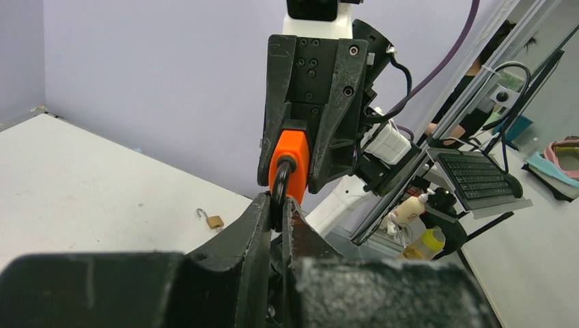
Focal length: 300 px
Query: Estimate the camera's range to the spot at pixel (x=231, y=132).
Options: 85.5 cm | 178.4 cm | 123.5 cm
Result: 85.5 cm
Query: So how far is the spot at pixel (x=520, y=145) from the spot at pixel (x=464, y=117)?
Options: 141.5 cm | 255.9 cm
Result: 255.9 cm
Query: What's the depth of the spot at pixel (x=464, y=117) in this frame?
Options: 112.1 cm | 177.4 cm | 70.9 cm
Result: 70.9 cm
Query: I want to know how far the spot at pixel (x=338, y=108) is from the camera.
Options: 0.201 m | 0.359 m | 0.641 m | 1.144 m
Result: 0.201 m
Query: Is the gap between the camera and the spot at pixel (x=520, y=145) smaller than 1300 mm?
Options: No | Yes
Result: No
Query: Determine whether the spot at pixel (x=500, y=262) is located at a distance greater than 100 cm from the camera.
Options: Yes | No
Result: Yes
